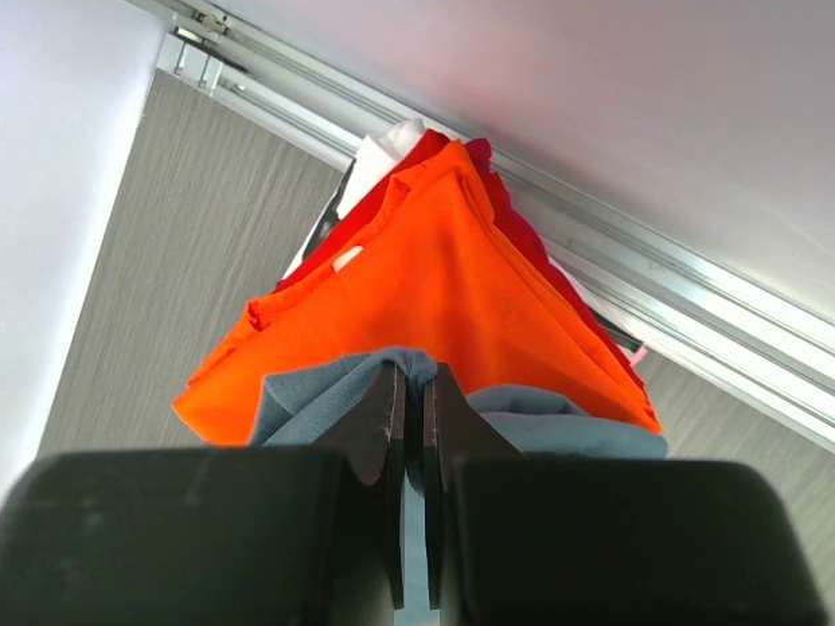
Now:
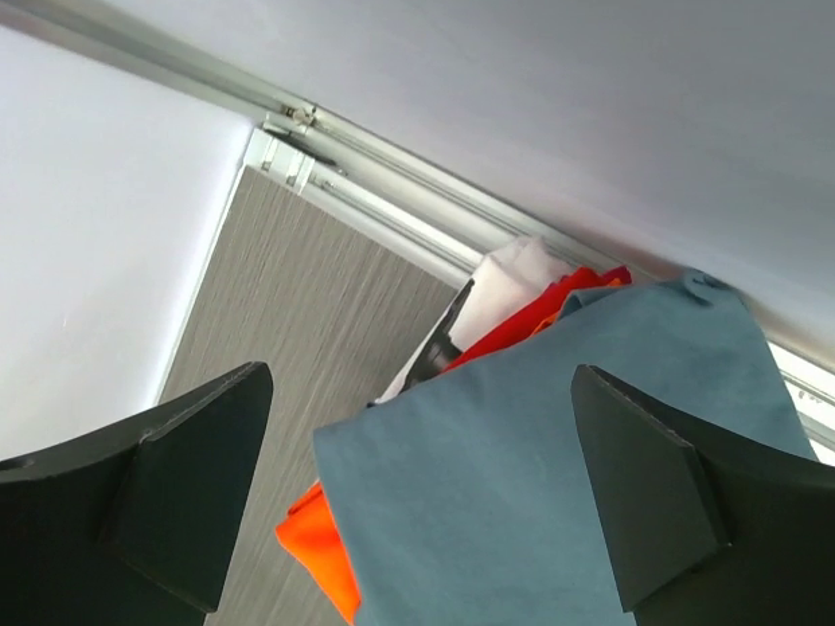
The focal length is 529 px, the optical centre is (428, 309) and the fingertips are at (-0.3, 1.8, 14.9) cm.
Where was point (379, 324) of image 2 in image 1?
[284, 213]
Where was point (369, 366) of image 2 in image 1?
[275, 252]
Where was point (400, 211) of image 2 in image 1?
[300, 109]
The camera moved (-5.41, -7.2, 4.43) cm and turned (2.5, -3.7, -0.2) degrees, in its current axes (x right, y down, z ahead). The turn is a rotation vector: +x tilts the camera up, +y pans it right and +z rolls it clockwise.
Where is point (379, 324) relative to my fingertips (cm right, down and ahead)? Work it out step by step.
Same point in image 1: (284, 213)
Lens distortion: small
Without the rotation = (284, 213) rotated by (-2.5, 3.7, 0.2) degrees = (321, 238)
Shift in y = 238 - 324 = -86 px
Pixels from centre = 238 - 309 = -71 px
Depth = (focal length * move down - pixels from centre * move ahead) / shift = (529 * (-7.2) - (-71) * 4.43) / (-86) = (-3808.8 - (-314.53)) / (-86) = -3494.27 / (-86) = 40.6 cm
Right of the camera = (x - centre x) * depth / focal length = (379 - 428) * 40.6 / 529 = -3.8 cm
Down from the camera = (y - centre y) * depth / focal length = (324 - 309) * 40.6 / 529 = 1.2 cm
Offset = (right, down, depth) - fingertips = (-3.8, 1.2, 40.6) - (-0.3, 1.8, 14.9) = (-3.5, -0.6, 25.7) cm
Is that point where the fingertips would close? no
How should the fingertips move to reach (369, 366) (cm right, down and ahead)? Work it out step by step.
Same point in image 1: (275, 252)
Lens distortion: small
Without the rotation = (275, 252) rotated by (-2.5, 3.7, 0.2) degrees = (312, 276)
Shift in y = 276 - 366 = -90 px
Pixels from centre = 276 - 309 = -33 px
Depth = (focal length * move down - pixels from centre * move ahead) / shift = (529 * (-7.2) - (-33) * 4.43) / (-90) = (-3808.8 - (-146.19)) / (-90) = -3662.61 / (-90) = 40.7 cm
Right of the camera = (x - centre x) * depth / focal length = (369 - 428) * 40.7 / 529 = -4.5 cm
Down from the camera = (y - centre y) * depth / focal length = (366 - 309) * 40.7 / 529 = 4.4 cm
Offset = (right, down, depth) - fingertips = (-4.5, 4.4, 40.7) - (-0.3, 1.8, 14.9) = (-4.2, 2.6, 25.8) cm
Is that point where the fingertips would close? no
